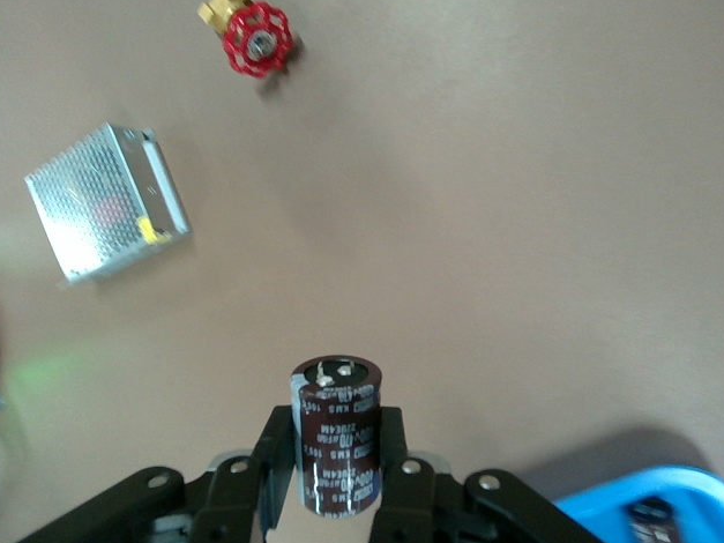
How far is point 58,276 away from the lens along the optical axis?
446 millimetres

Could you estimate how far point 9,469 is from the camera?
0.51 meters

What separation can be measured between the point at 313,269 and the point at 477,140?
0.513 ft

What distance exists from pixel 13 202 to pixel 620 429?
58.0cm

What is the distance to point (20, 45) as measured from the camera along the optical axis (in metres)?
0.42

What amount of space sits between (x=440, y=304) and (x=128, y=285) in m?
0.29

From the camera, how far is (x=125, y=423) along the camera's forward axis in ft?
1.46

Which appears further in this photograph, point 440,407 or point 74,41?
point 74,41

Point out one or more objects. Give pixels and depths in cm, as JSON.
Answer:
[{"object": "brown capacitor", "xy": [335, 436], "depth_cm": 13.7}]

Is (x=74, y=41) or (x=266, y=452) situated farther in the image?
(x=74, y=41)

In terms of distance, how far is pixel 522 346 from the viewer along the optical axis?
317 mm

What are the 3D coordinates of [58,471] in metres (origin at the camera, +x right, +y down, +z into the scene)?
(-0.333, 0.220, 0.485)

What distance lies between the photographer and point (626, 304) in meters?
0.29

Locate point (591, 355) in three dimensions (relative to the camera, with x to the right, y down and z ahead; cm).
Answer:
(15.8, 5.7, 30.4)

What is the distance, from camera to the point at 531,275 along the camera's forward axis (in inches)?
12.16

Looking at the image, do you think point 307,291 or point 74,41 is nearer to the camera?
point 307,291

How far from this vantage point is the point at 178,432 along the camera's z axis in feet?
1.40

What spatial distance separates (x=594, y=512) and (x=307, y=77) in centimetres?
36.2
